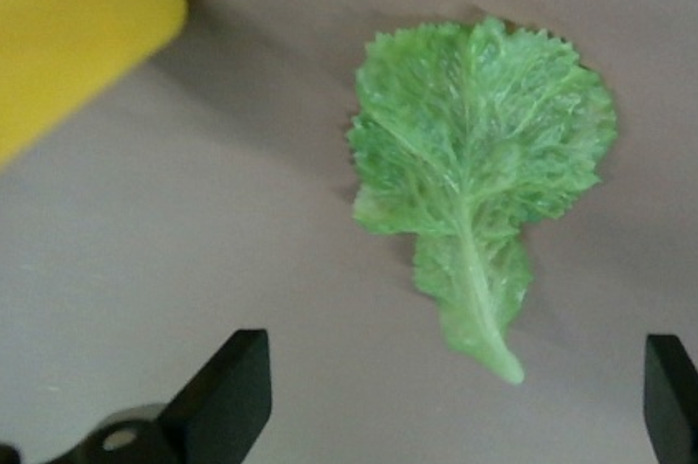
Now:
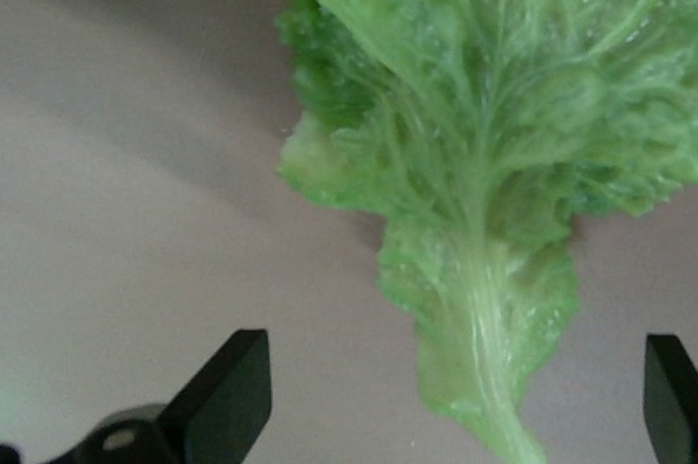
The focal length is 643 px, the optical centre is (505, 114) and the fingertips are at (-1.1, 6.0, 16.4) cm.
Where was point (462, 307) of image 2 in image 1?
[464, 280]
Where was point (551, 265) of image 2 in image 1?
[512, 253]
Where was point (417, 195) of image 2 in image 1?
[434, 219]
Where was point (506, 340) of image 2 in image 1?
[492, 299]
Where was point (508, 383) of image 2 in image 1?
[496, 325]
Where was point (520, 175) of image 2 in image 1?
[487, 202]
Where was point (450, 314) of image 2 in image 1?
[458, 286]
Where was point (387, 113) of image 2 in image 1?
[411, 178]
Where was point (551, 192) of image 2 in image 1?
[506, 210]
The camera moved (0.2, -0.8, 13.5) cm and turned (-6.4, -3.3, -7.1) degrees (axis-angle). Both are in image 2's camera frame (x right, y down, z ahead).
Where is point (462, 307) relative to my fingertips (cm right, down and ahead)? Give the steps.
In image 1: (464, 280)
Lens distortion: small
With the camera's turn undone = (464, 280) rotated by (6.4, 3.3, 7.1) degrees = (486, 201)
Parallax in y = 201 − 307 = -106 px
Pixels from centre = 201 − 114 = 87 px
Depth = (focal length × move down − pixels from centre × move ahead) / parallax = (643 × (-0.8) − 87 × 13.5) / (-106) = (-514.4 − 1174.5) / (-106) = -1688.9 / (-106) = 15.9 cm
Right of the camera = (x − centre x) × depth / focal length = (462 − 505) × 15.9 / 643 = -1.1 cm
Down from the camera = (y − centre y) × depth / focal length = (307 − 114) × 15.9 / 643 = 4.8 cm
Offset = (right, down, depth) − fingertips = (-1.1, 4.8, 15.9) − (-1.1, 6.0, 16.4) = (0.0, -1.2, -0.5) cm
Is that point where the fingertips would close? maybe
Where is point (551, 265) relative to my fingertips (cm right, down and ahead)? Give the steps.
In image 1: (512, 253)
Lens distortion: small
With the camera's turn undone = (512, 253) rotated by (6.4, 3.3, 7.1) degrees = (536, 182)
Parallax in y = 182 − 265 = -83 px
Pixels from centre = 182 − 114 = 68 px
Depth = (focal length × move down − pixels from centre × move ahead) / parallax = (643 × (-0.8) − 68 × 13.5) / (-83) = (-514.4 − 918) / (-83) = -1432.4 / (-83) = 17.3 cm
Right of the camera = (x − centre x) × depth / focal length = (551 − 505) × 17.3 / 643 = 1.2 cm
Down from the camera = (y − centre y) × depth / focal length = (265 − 114) × 17.3 / 643 = 4.1 cm
Offset = (right, down, depth) − fingertips = (1.2, 4.1, 17.3) − (-1.1, 6.0, 16.4) = (2.3, -1.9, 0.9) cm
Is that point where the fingertips would close? maybe
